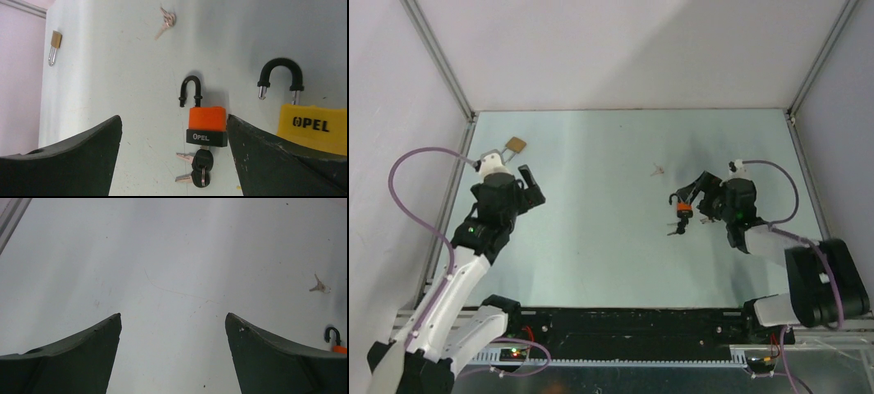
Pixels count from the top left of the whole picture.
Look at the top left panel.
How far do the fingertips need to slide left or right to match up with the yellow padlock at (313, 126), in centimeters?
10.2 centimeters right
